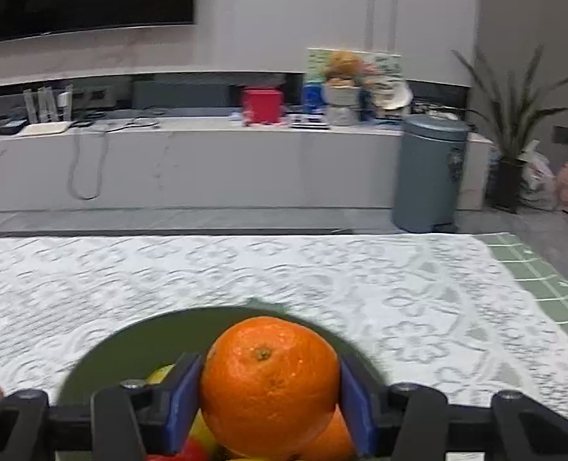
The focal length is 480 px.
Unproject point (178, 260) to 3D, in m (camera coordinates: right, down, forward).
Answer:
(-0.126, 0.036, 0.566)

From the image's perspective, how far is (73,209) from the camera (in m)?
1.744

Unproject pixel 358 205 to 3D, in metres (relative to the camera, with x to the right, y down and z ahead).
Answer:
(0.288, -0.099, 1.854)

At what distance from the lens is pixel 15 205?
170.7 centimetres

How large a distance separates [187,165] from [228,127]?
0.205 meters

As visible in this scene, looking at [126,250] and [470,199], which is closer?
[126,250]

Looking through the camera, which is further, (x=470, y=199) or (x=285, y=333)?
(x=470, y=199)

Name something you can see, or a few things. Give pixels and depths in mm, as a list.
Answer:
- bowl (124, 351): 299 mm

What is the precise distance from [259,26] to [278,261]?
4.883 ft

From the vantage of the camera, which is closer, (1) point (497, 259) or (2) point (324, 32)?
(1) point (497, 259)

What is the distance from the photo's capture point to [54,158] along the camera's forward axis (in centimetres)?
166.2

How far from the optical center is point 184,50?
1.804 m

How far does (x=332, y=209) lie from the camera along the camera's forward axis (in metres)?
1.846

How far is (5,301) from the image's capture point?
45.9cm

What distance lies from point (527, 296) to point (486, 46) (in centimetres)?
174.7

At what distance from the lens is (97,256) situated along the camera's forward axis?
566 millimetres

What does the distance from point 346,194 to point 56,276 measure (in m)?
1.425

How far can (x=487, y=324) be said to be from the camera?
46.2cm
